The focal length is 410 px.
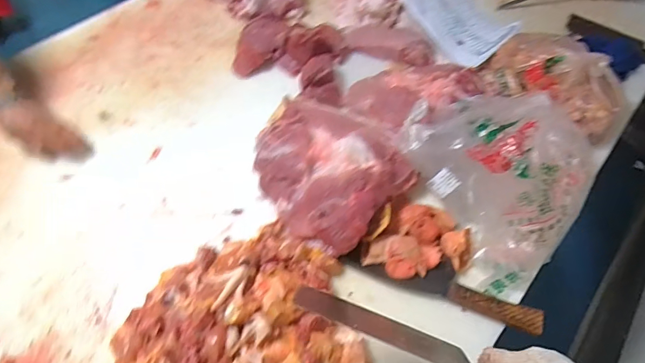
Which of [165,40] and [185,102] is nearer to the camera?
[185,102]

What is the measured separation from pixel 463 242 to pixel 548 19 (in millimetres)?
854

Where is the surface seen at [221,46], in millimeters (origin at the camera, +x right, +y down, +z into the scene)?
(-255, -344, 1049)

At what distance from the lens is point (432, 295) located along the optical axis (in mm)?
723

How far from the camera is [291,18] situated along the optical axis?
1079 mm

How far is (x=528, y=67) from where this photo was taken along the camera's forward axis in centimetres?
95.6

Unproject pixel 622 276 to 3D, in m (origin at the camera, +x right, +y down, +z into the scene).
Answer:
(1.049, 0.332, 1.425)

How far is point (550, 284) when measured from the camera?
1.454 m

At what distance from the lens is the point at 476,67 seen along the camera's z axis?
1010 mm

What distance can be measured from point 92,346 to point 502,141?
29.67 inches

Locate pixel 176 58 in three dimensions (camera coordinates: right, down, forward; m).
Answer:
(-0.356, -0.301, 1.011)

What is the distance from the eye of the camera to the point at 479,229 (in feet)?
2.438

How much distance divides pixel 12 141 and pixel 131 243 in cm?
34.7

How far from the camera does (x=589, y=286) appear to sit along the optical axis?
146.4 centimetres

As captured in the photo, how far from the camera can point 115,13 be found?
3.525 feet

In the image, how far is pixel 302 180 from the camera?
751mm

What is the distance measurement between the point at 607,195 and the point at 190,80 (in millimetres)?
1594

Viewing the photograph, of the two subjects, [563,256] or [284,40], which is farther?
[563,256]

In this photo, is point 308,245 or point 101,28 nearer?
point 308,245

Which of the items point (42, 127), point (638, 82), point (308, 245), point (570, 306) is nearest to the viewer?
point (308, 245)

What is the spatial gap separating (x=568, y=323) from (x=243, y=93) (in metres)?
1.335

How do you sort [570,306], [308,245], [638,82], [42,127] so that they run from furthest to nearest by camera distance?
[570,306] → [638,82] → [42,127] → [308,245]

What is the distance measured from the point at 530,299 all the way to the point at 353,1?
1.194 meters
